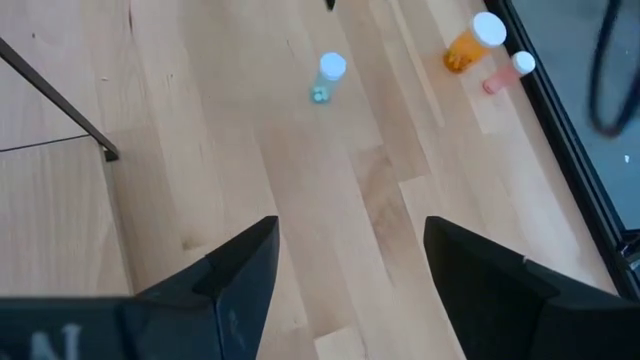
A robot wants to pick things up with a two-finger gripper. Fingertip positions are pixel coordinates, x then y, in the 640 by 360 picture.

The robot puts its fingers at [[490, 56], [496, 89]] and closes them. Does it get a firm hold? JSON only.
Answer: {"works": false, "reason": "blocked"}

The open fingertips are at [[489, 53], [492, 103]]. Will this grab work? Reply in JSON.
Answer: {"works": false, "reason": "slips"}

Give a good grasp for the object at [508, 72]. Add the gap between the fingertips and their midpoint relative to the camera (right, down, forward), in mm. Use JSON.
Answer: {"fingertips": [[494, 60], [517, 89]], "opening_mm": 49, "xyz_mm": [237, -134, 412]}

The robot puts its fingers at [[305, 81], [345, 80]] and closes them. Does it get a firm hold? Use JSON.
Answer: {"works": true}

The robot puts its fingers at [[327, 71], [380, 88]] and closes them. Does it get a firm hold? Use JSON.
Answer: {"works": false, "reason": "finger_hits_object"}

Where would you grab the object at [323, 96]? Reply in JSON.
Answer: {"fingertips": [[306, 71], [345, 90]]}

